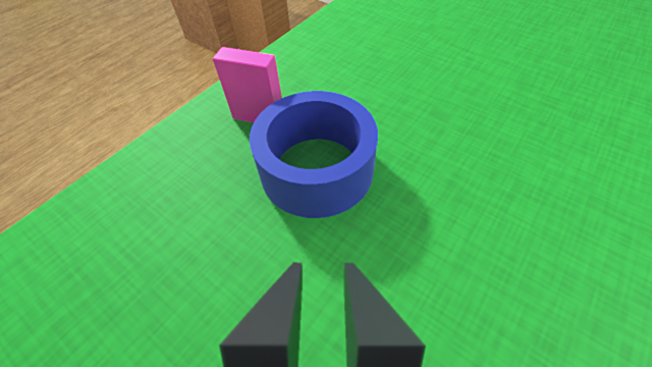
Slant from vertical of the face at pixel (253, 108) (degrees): 0
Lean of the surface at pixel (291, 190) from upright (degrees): 0
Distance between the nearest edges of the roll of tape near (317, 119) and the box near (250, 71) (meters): 0.016
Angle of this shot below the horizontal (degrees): 54
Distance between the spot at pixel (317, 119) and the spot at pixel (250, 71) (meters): 0.072
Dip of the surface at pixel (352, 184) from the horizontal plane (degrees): 90
